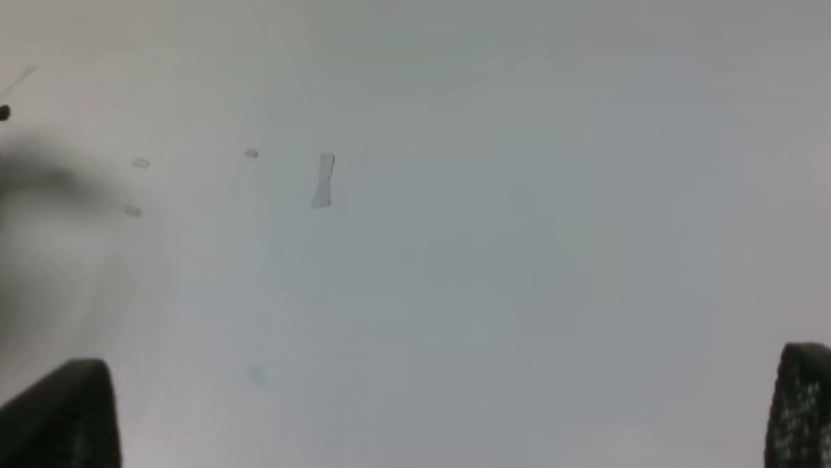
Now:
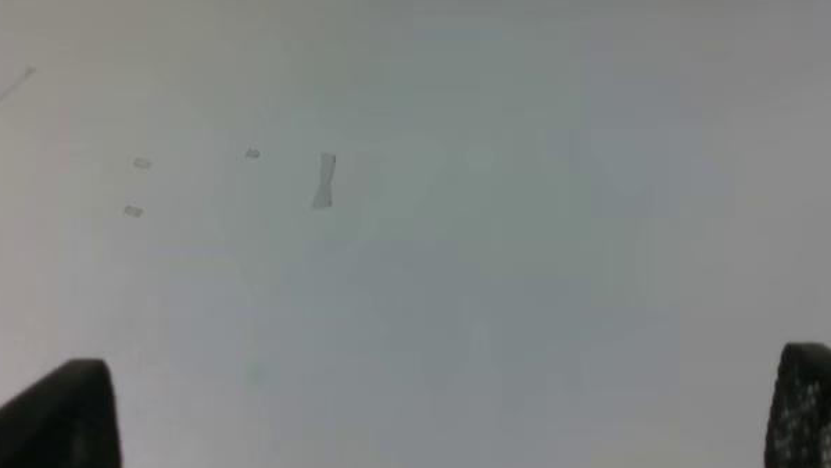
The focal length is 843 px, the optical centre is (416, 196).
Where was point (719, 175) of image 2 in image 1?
[720, 175]
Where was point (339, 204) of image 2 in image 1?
[338, 204]
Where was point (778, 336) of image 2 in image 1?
[780, 338]
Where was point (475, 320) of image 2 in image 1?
[474, 320]
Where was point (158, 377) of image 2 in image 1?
[157, 377]
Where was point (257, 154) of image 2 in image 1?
[256, 154]
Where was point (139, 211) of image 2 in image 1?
[138, 211]
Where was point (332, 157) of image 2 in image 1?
[331, 157]
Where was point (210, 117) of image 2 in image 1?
[209, 116]
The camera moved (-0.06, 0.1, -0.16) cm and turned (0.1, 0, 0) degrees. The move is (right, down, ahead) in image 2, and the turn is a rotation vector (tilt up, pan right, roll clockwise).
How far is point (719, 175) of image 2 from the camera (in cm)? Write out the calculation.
In image 1: (720, 175)
Lens distortion: small
With the camera's turn undone = (720, 175) rotated by (-0.1, 0, 0) degrees = (720, 176)
Shift in x = 720 − 719 = 1 px, too small to triangulate
Depth by eye ≈ 49.5 cm
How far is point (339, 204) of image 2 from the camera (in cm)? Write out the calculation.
In image 1: (338, 204)
Lens distortion: small
With the camera's turn undone = (338, 204) rotated by (-0.1, 0, 0) degrees = (338, 205)
Shift in x = 338 − 339 = -1 px, too small to triangulate
Depth by eye ≈ 48.9 cm
